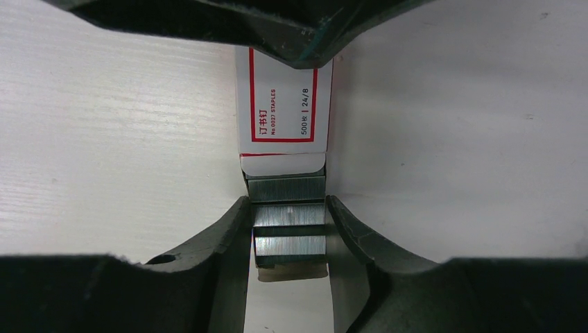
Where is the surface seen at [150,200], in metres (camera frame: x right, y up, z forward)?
(-0.071, -0.016, 0.150)

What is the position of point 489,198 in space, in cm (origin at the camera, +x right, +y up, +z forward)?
(10.3, -1.6, 15.6)

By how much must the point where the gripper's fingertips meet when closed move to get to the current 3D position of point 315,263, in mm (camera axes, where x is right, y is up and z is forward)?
(13, -32, 2)

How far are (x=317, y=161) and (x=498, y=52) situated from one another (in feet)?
0.300

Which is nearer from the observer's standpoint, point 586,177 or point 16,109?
point 16,109

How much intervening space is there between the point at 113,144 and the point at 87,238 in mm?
58

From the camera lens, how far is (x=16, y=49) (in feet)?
0.399

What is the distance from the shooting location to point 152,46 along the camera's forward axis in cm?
12.3

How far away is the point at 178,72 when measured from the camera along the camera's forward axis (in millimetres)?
127

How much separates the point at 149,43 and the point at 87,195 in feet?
0.271

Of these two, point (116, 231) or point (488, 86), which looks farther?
point (116, 231)

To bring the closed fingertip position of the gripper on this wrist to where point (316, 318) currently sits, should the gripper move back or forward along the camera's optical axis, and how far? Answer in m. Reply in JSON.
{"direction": "forward", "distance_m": 0.037}

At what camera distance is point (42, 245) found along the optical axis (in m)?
0.158

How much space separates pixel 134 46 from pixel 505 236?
0.687ft

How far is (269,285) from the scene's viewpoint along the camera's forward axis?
6.87 inches

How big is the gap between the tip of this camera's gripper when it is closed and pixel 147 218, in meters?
0.074

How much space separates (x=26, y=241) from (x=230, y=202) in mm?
112

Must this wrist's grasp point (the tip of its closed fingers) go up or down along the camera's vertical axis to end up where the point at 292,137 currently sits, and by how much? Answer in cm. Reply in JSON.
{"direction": "up", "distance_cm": 3.0}

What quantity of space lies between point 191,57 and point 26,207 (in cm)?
11.6

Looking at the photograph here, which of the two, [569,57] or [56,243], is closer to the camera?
[569,57]

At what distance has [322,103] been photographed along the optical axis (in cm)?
12.3

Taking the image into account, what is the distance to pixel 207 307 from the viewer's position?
62mm

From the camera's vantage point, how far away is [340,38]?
0.074 metres

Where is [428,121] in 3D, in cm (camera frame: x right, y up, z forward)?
(6.3, 2.1, 13.9)

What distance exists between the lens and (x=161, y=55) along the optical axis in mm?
124
